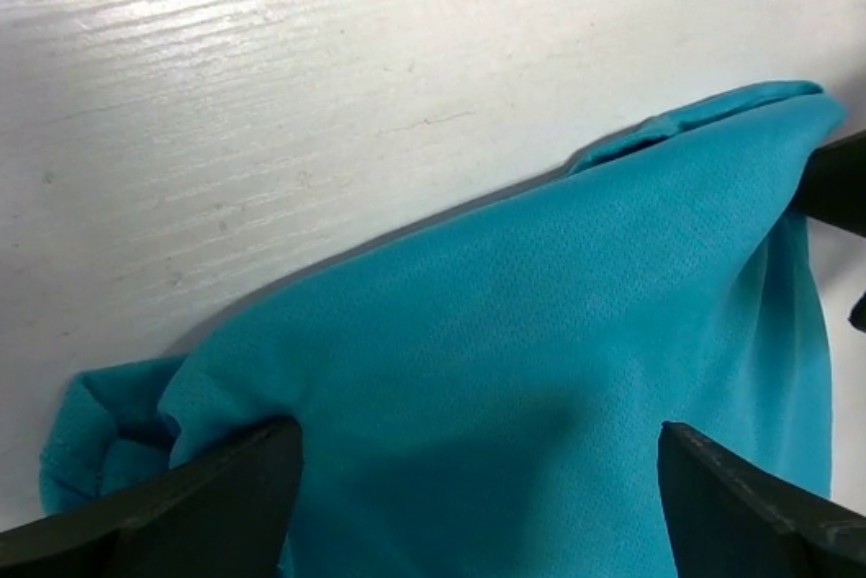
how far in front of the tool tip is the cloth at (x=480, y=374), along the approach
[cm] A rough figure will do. About 2 cm
